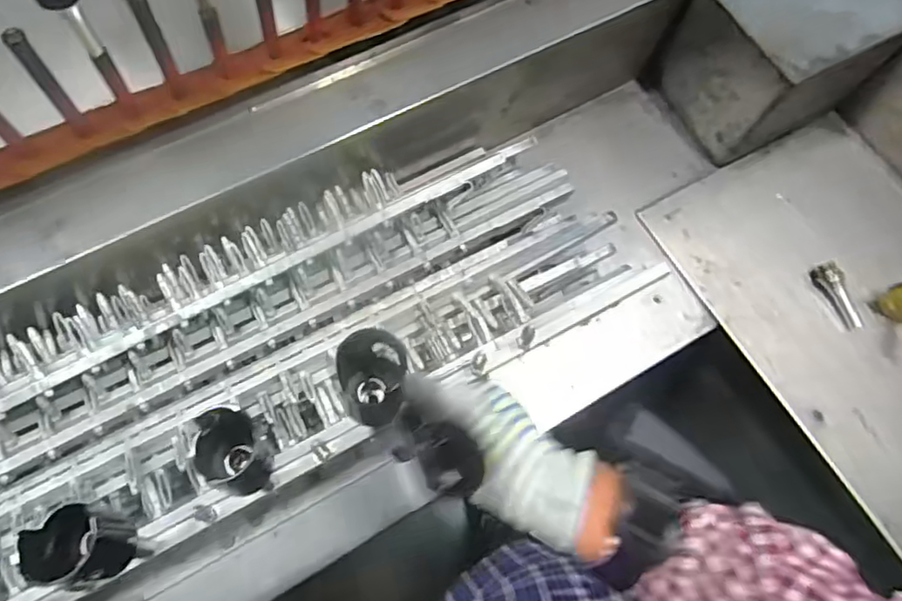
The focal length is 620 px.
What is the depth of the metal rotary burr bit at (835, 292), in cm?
78.0
